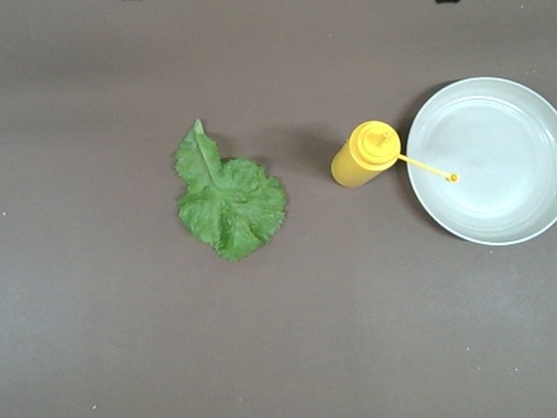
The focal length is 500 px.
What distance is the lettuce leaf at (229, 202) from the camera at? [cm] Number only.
57.2
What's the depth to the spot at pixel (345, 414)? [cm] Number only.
57.8
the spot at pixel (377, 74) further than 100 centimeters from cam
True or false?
False.
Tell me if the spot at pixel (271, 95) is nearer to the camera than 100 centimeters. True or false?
True.
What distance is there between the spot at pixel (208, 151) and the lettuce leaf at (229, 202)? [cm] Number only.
6.4
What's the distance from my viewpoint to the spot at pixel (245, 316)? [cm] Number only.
58.1
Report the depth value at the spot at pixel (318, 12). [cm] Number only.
60.8
